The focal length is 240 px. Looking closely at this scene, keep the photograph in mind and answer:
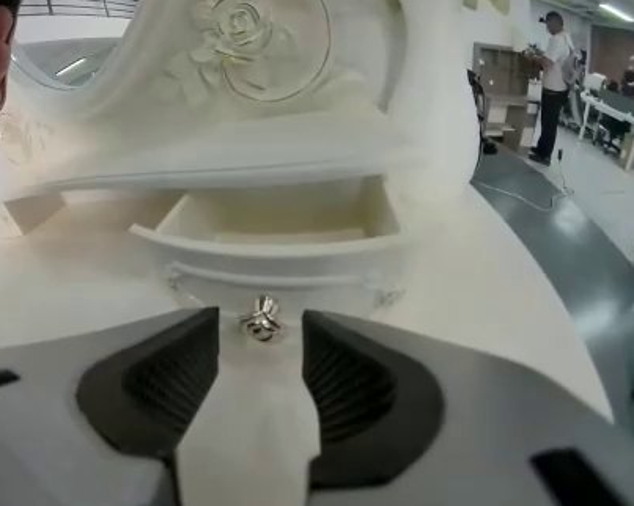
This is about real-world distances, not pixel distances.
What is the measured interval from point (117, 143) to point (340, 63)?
1.019 feet

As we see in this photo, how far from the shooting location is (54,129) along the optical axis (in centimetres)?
19.7

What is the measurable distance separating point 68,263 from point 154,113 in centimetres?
21.8

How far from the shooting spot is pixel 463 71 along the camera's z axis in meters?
0.163

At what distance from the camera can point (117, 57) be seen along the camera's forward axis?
14.4 centimetres

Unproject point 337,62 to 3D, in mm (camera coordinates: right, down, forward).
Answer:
(28, -180, 185)

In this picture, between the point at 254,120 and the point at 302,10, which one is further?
the point at 254,120

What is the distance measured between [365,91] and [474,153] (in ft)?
0.404

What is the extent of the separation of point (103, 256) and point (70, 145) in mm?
223

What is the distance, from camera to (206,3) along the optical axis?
0.423 feet

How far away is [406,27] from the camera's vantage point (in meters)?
0.163

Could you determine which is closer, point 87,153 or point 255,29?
point 255,29

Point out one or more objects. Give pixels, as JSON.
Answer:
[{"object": "small metal knob", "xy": [261, 321]}, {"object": "open drawer", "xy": [272, 228]}]

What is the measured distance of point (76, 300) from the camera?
16.5cm

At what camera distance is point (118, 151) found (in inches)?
8.94

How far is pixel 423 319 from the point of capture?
17.4 centimetres

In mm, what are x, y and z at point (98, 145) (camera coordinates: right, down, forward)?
(-315, -143, 229)

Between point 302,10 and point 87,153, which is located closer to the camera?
point 302,10
